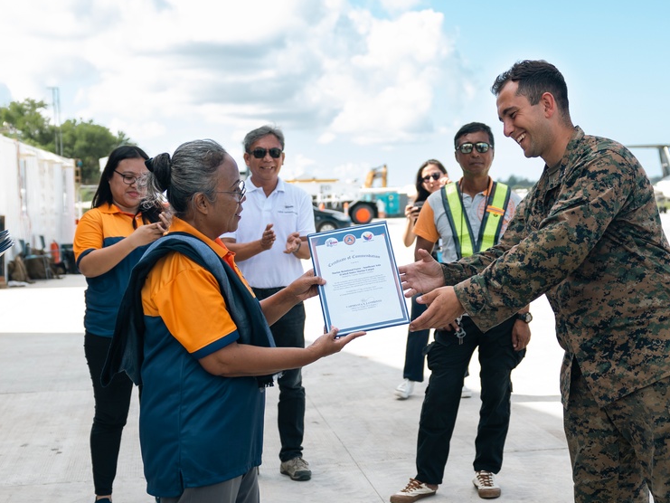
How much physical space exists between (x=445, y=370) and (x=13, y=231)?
47.9 feet

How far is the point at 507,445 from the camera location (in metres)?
5.64

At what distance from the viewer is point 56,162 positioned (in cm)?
2258

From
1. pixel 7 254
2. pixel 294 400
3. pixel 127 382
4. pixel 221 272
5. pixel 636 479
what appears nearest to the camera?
pixel 221 272

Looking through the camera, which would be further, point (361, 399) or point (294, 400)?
point (361, 399)

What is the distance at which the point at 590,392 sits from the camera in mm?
2938

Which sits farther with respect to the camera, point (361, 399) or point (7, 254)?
point (7, 254)

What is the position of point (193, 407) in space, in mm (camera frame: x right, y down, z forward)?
(-419, 465, 2463)

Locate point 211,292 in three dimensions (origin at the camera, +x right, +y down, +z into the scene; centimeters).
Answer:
(-36, 12, 243)

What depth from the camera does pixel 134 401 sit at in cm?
737

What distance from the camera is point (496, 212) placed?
195 inches

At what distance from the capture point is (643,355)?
109 inches

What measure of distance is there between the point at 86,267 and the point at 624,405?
2.76 metres

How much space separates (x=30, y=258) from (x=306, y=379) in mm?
12345

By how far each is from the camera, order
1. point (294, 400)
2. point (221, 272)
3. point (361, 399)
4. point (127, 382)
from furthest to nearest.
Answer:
point (361, 399) > point (294, 400) > point (127, 382) > point (221, 272)

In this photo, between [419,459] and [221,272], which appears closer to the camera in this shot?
[221,272]

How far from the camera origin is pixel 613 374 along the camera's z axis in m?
2.83

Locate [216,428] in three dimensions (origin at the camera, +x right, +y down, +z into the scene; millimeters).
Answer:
(-355, 531, 2477)

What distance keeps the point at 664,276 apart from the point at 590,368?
16.3 inches

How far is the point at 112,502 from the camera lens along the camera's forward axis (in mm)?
4776

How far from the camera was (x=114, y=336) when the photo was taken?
265cm

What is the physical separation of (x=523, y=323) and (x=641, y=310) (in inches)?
73.0

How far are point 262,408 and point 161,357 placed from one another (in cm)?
42
